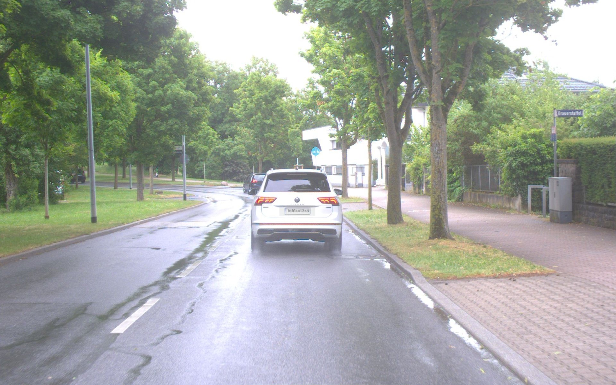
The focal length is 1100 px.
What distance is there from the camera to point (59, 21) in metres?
24.1

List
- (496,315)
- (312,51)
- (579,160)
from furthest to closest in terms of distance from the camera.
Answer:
(312,51), (579,160), (496,315)

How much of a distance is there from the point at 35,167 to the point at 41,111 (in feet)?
68.0

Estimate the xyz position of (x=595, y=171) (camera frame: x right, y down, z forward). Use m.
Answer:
(7.19, -0.42, 27.28)

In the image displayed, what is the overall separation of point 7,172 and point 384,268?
4218 cm

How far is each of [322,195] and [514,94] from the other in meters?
21.4

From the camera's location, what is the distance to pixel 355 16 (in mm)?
25875

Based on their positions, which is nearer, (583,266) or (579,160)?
(583,266)

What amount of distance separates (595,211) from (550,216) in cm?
370

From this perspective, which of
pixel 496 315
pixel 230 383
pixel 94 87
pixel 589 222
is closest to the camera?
pixel 230 383

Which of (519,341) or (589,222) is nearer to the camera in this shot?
(519,341)

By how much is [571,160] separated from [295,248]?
11441mm

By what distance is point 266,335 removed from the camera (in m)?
10.4

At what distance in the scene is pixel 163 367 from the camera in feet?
28.1

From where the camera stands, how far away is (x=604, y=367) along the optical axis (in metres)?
8.30

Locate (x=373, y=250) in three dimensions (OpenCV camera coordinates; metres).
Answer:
(1.32, 1.20, 21.50)

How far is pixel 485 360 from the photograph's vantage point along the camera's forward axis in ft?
29.4

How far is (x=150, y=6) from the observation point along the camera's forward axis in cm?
2616

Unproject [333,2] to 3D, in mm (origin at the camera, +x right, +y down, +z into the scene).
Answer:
(642, -4357, 25883)

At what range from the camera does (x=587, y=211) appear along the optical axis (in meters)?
27.9

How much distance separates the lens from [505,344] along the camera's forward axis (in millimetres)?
9739

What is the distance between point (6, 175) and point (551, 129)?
103 feet

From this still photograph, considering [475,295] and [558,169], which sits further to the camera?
[558,169]
